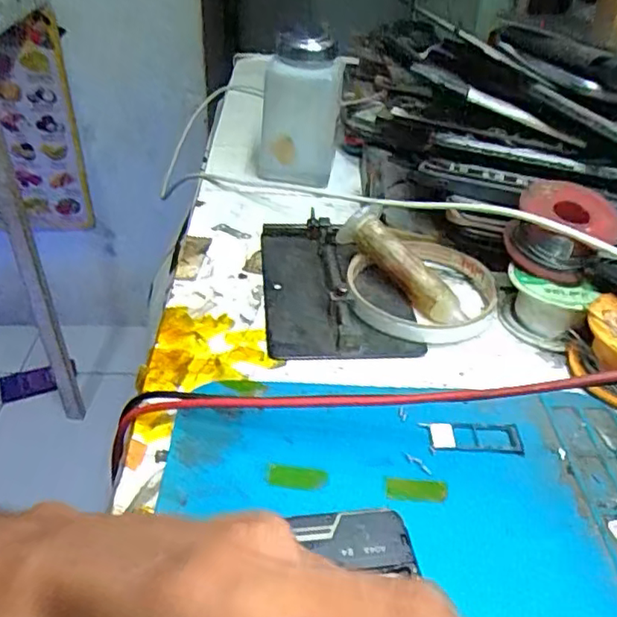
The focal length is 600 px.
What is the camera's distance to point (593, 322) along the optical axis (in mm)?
277

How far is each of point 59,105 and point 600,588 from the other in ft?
4.906

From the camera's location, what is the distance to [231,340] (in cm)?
29.9

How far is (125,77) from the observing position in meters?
1.451

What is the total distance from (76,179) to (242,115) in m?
1.000

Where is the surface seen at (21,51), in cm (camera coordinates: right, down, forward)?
(-64.1, -57.4, 132.9)

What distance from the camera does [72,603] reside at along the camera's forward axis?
5.04 inches

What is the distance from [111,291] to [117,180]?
317mm

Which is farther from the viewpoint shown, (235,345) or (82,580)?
(235,345)

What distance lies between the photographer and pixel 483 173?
1.157 feet

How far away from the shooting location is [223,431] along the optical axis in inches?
9.89

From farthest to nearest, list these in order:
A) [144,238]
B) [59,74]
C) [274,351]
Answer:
[144,238] > [59,74] > [274,351]

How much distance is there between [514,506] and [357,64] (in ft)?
1.907

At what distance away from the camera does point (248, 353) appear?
292mm

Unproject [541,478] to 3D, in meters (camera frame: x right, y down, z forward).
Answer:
(0.094, 0.068, 0.241)

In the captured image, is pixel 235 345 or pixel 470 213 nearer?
pixel 235 345

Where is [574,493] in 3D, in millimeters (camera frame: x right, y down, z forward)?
(106, 73, 236)

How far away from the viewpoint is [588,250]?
29.6 centimetres

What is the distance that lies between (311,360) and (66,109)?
136.1cm

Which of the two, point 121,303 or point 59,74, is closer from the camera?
point 59,74

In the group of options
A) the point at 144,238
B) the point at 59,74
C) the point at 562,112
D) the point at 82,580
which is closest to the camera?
the point at 82,580

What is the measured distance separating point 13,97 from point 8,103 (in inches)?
0.92

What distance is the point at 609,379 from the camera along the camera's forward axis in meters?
0.201
